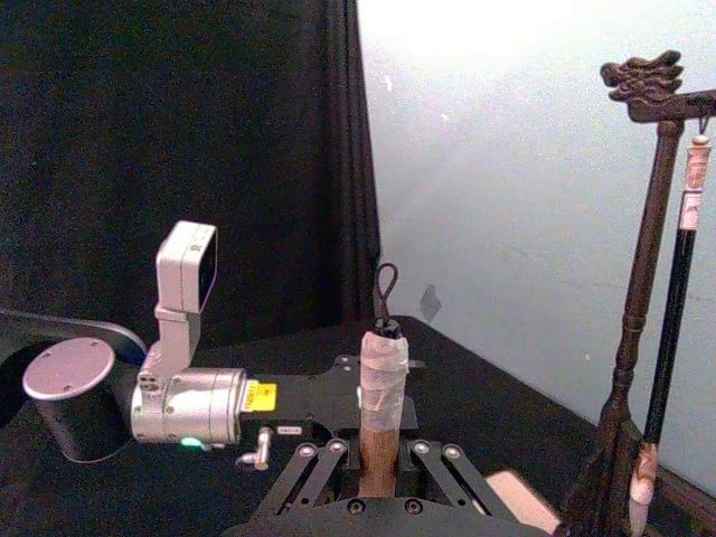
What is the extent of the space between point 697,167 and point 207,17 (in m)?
0.832

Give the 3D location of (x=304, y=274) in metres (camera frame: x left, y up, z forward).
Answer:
(0.111, -0.013, 0.967)

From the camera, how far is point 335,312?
1.015 m

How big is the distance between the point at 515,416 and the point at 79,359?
468 millimetres

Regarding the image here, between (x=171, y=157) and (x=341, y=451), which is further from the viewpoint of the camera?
(x=171, y=157)

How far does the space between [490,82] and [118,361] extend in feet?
1.809

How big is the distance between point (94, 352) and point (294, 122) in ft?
2.251

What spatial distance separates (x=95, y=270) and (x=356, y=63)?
0.647 m

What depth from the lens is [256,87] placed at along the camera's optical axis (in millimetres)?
858

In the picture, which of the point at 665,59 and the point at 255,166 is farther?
the point at 255,166

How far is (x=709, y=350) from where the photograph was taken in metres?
0.392

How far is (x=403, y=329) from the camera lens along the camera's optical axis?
32.19 inches

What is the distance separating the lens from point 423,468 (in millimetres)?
125

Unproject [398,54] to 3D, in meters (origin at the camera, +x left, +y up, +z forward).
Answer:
(-0.078, 0.386, 0.789)

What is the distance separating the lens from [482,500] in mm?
110

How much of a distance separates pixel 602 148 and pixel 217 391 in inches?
17.41

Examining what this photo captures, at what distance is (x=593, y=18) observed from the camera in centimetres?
44.6

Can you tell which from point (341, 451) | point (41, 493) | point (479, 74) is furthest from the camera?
point (479, 74)

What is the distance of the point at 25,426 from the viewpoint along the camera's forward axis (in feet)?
1.835

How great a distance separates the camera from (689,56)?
374 mm

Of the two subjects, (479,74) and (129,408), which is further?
(479,74)

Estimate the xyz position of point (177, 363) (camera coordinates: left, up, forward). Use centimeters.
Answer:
(12.0, -6.4, 29.6)

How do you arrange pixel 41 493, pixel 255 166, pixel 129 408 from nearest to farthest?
pixel 129 408 → pixel 41 493 → pixel 255 166
